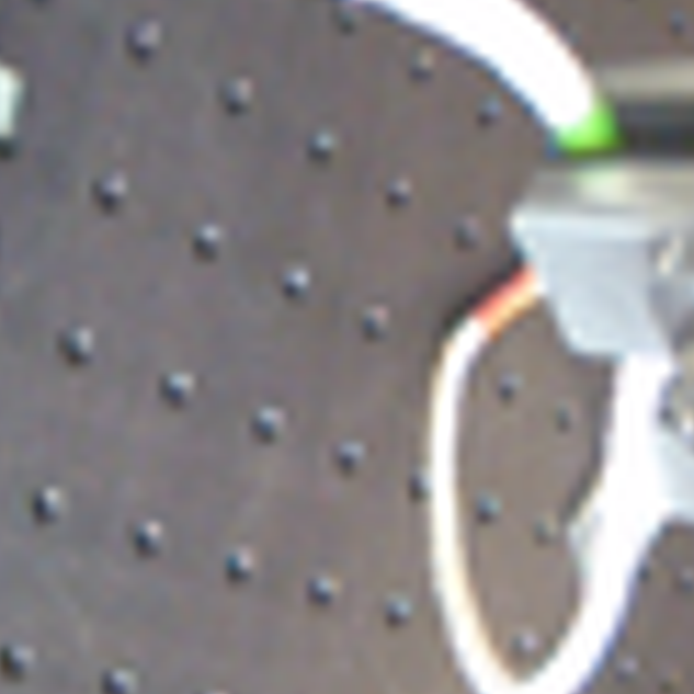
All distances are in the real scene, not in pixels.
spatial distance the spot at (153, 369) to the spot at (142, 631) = 4.3 cm
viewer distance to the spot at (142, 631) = 25.3 cm
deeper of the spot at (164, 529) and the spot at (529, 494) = the spot at (529, 494)
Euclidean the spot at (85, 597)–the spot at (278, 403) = 5.7 cm
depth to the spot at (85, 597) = 24.4 cm
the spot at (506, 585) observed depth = 32.3 cm
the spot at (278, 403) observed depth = 27.3 cm
